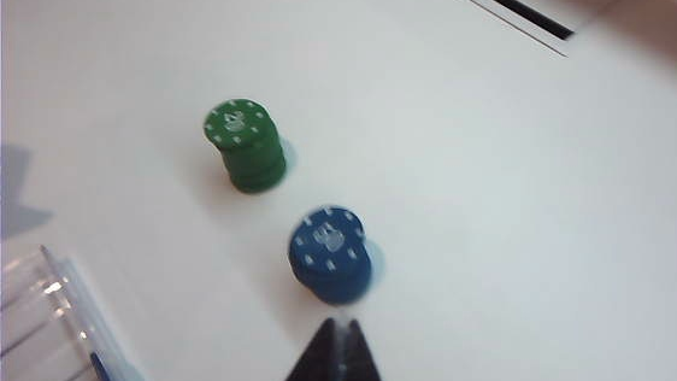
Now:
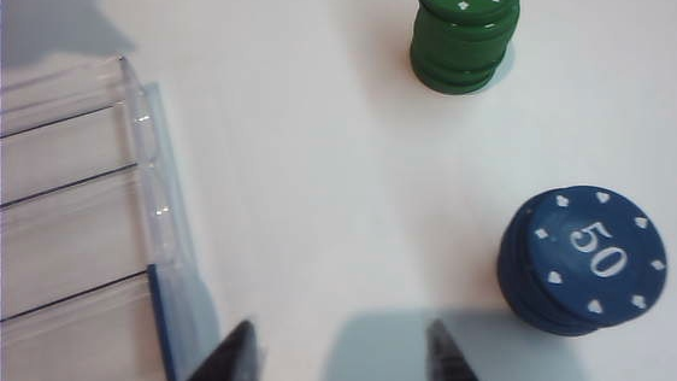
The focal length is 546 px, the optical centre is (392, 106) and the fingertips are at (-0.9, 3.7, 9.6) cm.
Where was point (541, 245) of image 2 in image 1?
[300, 248]
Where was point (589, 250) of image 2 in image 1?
[324, 240]
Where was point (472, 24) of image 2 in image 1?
[248, 147]
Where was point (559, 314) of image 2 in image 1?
[319, 278]
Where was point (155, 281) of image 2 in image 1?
[98, 363]
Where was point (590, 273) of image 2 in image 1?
[327, 251]
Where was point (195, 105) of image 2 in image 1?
[97, 260]
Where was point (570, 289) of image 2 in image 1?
[319, 263]
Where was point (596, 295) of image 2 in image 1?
[331, 260]
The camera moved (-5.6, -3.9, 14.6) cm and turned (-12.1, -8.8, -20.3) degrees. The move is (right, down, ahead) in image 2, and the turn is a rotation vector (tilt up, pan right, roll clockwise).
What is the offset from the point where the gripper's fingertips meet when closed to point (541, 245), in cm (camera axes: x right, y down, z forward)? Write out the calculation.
Same point in image 1: (300, 248)
Lens distortion: small
Corrected for the turn = (300, 248) rotated by (12.1, 8.8, 20.3) degrees = (363, 106)
Disparity in x = 363 - 541 = -178 px
Pixels from centre = 363 - 392 = -29 px
Depth = (focal length × move right - pixels from centre × move ahead) / disparity = (546 × (-5.6) - (-29) × 14.6) / (-178) = (-3057.6 - (-423.4)) / (-178) = -2634.2 / (-178) = 14.8 cm
Right of the camera = (x - centre x) × depth / focal length = (541 - 392) × 14.8 / 546 = 4.0 cm
Down from the camera = (y - centre y) × depth / focal length = (245 - 106) × 14.8 / 546 = 3.8 cm
From the fingertips = (right, down, depth) - fingertips = (4.0, 3.8, 14.8) - (-0.9, 3.7, 9.6) = (4.9, 0.1, 5.2) cm
Between the fingers? no
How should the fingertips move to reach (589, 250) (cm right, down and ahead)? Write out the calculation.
Same point in image 1: (324, 240)
Lens distortion: small
Corrected for the turn = (324, 240) rotated by (12.1, 8.8, 20.3) degrees = (387, 107)
Disparity in x = 387 - 589 = -202 px
Pixels from centre = 387 - 392 = -5 px
Depth = (focal length × move right - pixels from centre × move ahead) / disparity = (546 × (-5.6) - (-5) × 14.6) / (-202) = (-3057.6 - (-73)) / (-202) = -2984.6 / (-202) = 14.8 cm
Right of the camera = (x - centre x) × depth / focal length = (589 - 392) × 14.8 / 546 = 5.3 cm
Down from the camera = (y - centre y) × depth / focal length = (250 - 106) × 14.8 / 546 = 3.9 cm
From the fingertips = (right, down, depth) - fingertips = (5.3, 3.9, 14.8) - (-0.9, 3.7, 9.6) = (6.2, 0.2, 5.2) cm
Between the fingers? no
